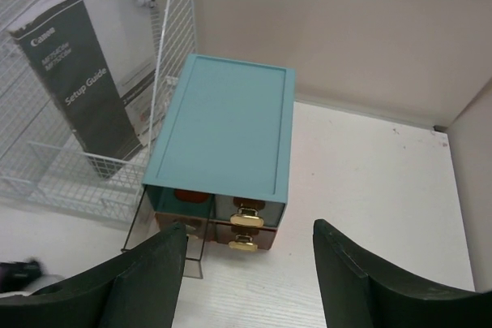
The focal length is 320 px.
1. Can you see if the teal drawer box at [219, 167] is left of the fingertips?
Yep.
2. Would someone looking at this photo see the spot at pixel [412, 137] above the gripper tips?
Yep.
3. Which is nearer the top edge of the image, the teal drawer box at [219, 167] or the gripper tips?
The teal drawer box at [219, 167].
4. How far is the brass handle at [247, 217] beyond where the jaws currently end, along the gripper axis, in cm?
12.8 cm.
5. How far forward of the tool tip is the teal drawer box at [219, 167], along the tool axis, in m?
0.174 m.
